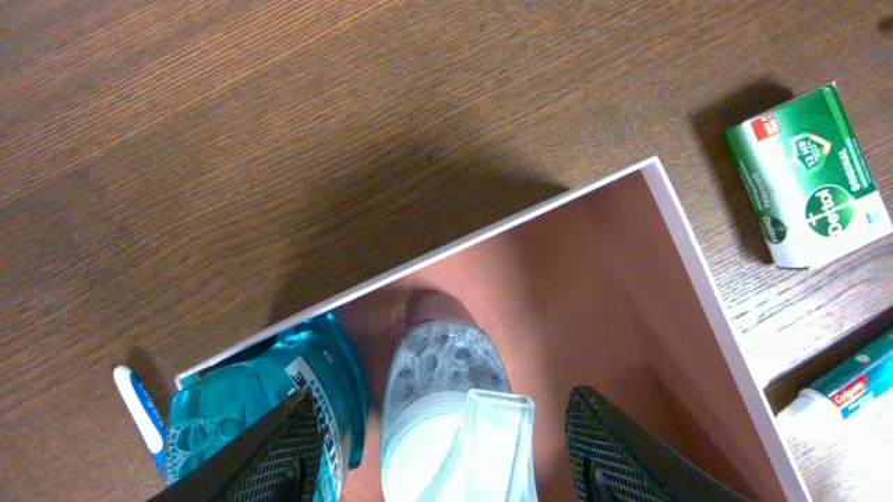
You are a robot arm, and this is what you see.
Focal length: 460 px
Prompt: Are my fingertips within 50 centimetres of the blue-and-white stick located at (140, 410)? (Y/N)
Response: Y

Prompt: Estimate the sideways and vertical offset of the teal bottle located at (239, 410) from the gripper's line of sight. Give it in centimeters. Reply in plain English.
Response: 6 centimetres to the left and 2 centimetres down.

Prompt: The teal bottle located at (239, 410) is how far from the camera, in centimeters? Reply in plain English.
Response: The depth is 12 centimetres.

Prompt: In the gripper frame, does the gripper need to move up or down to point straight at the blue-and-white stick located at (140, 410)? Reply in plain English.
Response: Go down.

